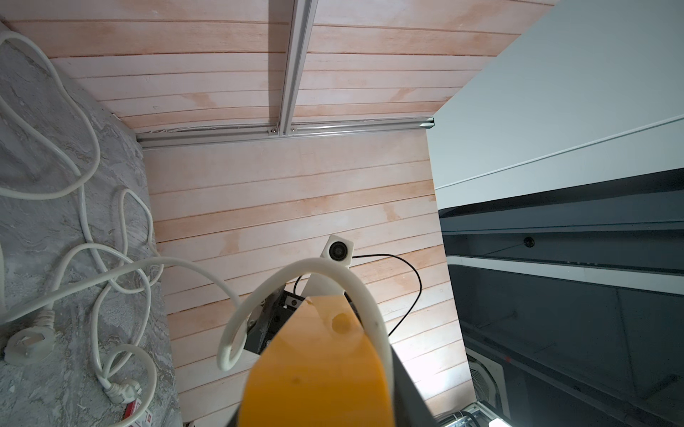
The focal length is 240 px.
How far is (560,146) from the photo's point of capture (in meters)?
1.380

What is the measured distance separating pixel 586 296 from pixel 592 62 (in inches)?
70.51

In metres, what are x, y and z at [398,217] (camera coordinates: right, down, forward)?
(0.230, -0.004, 0.876)

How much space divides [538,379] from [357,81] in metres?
2.705

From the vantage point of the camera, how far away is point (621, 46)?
3.510ft

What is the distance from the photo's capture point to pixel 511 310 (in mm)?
2605

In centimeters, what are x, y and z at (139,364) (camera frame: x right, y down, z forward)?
(-36.9, 25.6, 44.9)

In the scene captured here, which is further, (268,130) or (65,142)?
(268,130)

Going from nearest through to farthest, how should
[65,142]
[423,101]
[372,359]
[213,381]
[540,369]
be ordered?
[372,359] → [65,142] → [213,381] → [423,101] → [540,369]

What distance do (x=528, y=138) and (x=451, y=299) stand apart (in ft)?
4.012

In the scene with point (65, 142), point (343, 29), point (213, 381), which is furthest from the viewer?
point (213, 381)

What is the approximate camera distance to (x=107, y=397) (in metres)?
0.358

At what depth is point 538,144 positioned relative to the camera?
4.815ft

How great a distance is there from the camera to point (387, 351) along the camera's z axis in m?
0.077

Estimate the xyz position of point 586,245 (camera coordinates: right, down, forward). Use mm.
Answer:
(2048, 205, 1954)

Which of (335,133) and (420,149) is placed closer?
(335,133)

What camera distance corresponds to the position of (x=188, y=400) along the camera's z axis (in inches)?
25.43

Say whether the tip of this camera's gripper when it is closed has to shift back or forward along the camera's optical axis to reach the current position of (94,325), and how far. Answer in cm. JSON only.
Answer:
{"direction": "forward", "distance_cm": 24.9}

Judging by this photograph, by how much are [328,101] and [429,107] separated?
392 millimetres

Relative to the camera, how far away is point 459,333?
0.916 meters

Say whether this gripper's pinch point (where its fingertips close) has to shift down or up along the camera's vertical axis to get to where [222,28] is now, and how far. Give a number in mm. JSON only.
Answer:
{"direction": "up", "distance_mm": 346}

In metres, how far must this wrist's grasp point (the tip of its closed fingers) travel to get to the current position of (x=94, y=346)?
0.436

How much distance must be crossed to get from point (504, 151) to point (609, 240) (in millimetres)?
1104

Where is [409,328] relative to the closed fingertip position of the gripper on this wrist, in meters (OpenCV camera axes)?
(0.263, 0.321, 0.765)

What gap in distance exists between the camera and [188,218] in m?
0.671

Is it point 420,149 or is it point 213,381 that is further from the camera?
point 420,149

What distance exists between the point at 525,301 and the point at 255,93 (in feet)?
9.996
